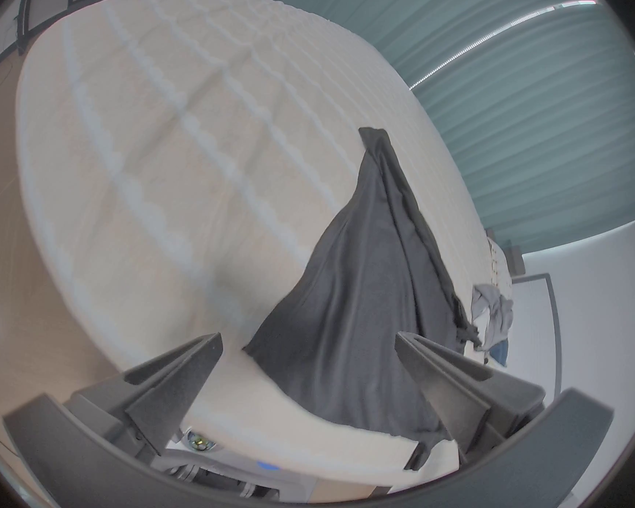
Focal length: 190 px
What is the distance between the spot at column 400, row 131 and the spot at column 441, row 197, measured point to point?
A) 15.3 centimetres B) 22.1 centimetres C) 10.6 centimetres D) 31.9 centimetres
B)
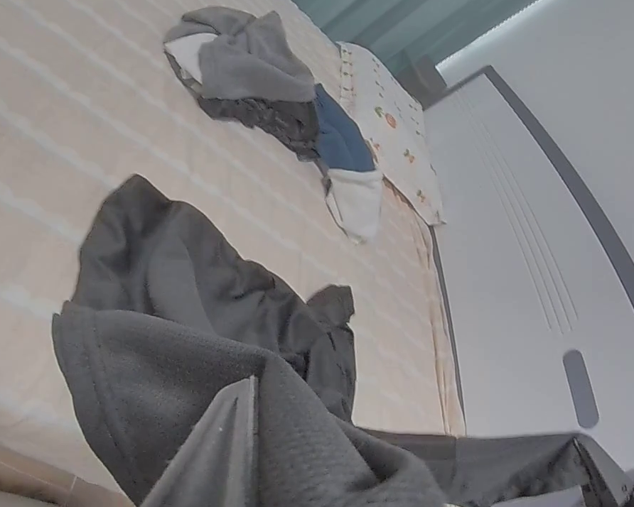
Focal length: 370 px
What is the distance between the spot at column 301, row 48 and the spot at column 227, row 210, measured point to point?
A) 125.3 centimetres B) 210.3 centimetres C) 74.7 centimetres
C)
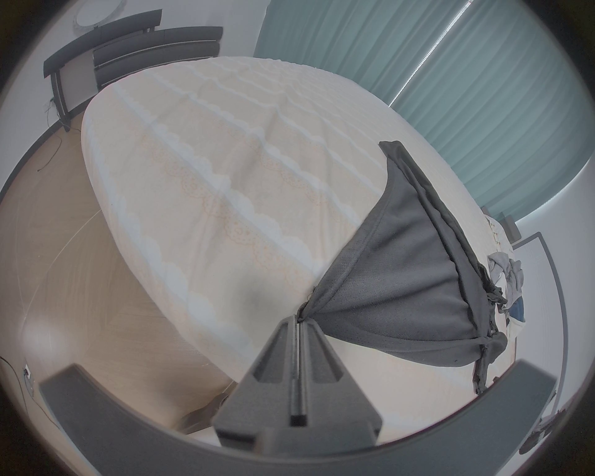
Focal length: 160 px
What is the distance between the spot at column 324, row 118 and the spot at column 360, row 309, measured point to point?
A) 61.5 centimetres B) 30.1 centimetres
B)
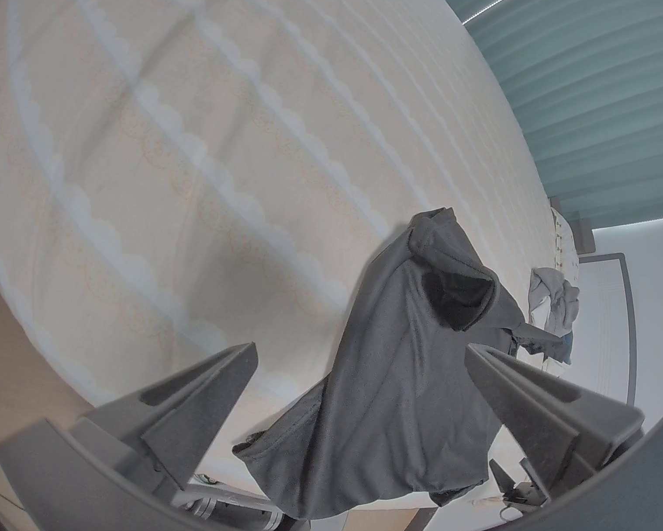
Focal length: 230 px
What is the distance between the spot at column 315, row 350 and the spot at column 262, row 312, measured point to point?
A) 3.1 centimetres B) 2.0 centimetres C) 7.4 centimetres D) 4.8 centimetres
D)
